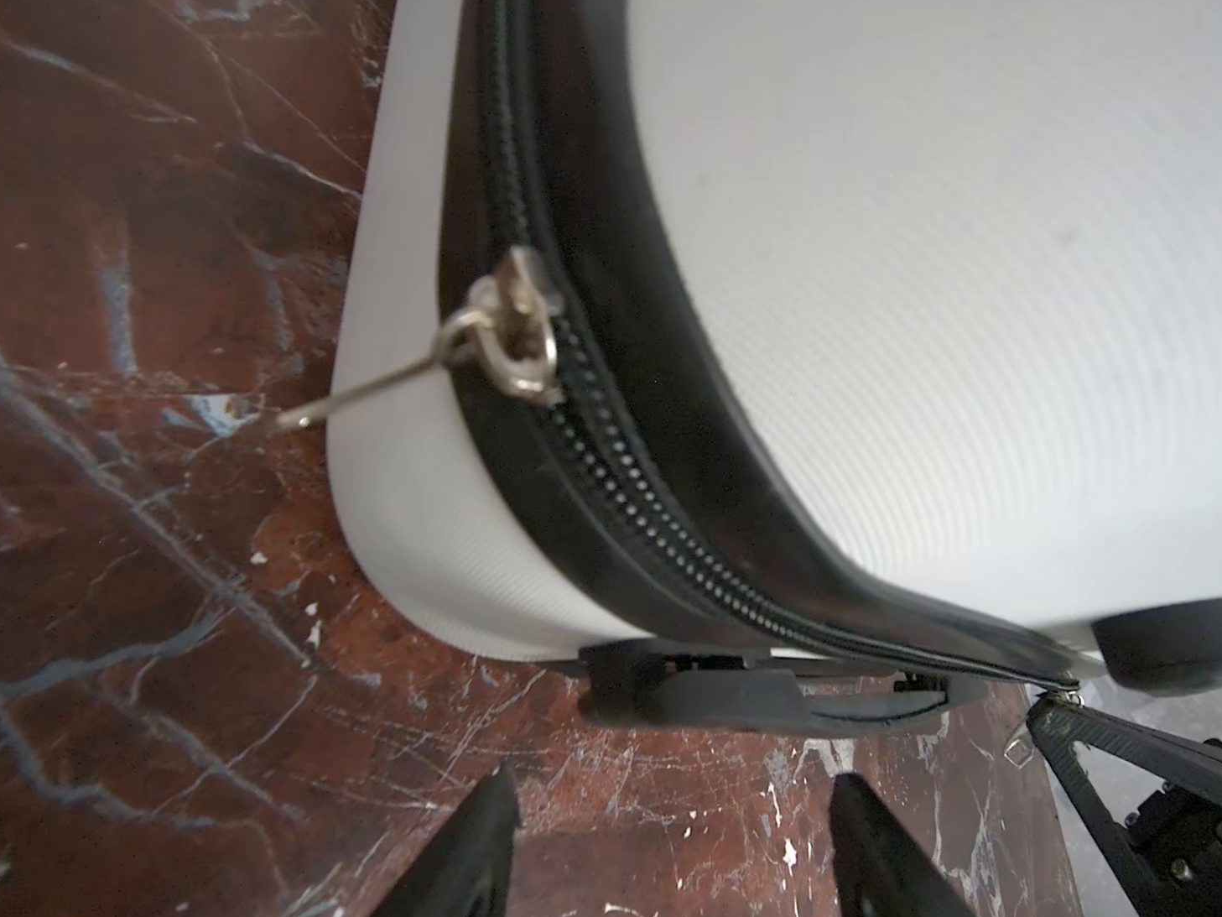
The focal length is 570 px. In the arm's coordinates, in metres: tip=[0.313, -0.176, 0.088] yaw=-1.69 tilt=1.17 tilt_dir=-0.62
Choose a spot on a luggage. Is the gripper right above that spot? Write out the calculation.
Luggage: at (985, 294)
Spot straight below the gripper: (428, 807)
Error right in the picture ~ -0.029 m, ignoring height (the point only appears right of the landing spot because of the viewpoint)
Error up in the picture ~ 0.042 m
Picture right, in the arm's axes = (cos(yaw), sin(yaw)) = (cos(-1.69), sin(-1.69)) = (-0.119, -0.993)
Picture up, in the arm's axes = (-sin(yaw), cos(yaw)) = (0.993, -0.119)
Move = error right * picture right + error up * picture up = -0.029 * (-0.119, -0.993) + 0.042 * (0.993, -0.119) = (0.045, 0.024) m
New position = tip + move = (0.313, -0.176) + (0.045, 0.024) = (0.358, -0.152) m
Distance to move = sqrt(0.045**2 + 0.024**2) = 0.051 m
Lined up (within 0.02 m)? 0.051 >= 0.02, so no
